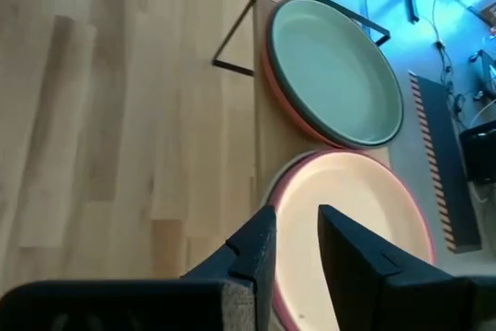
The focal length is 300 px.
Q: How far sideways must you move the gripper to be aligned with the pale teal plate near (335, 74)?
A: Estimate: 2.5 inches to the right.
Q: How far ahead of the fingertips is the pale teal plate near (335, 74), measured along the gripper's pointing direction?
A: Approx. 11.0 inches.
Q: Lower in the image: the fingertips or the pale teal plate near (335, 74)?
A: In the image, the fingertips appear lower than the pale teal plate near (335, 74).
